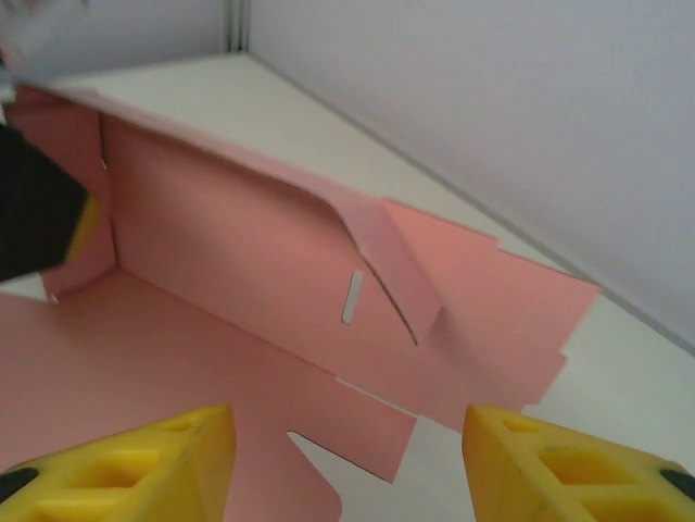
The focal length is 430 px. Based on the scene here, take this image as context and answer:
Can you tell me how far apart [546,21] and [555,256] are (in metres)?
0.277

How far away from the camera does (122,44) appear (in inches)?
26.96

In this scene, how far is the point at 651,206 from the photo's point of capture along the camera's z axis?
0.487 m

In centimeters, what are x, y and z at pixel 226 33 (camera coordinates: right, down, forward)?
(-23.5, -43.3, 80.3)

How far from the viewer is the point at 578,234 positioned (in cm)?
55.4

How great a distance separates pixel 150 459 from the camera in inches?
2.76

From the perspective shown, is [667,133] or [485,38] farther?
[485,38]

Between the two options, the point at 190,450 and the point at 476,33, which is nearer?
the point at 190,450

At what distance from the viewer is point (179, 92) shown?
0.616m

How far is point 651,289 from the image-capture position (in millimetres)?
521

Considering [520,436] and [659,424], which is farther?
[659,424]

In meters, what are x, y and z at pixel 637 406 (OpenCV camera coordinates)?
(0.278, 0.140, 0.404)

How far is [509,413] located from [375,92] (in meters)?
0.668

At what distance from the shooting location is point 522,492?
0.066 m

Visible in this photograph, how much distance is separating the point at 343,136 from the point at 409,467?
46.0 centimetres

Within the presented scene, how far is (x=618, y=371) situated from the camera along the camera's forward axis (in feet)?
1.406

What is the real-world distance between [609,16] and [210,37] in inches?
25.99

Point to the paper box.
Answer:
(250,272)
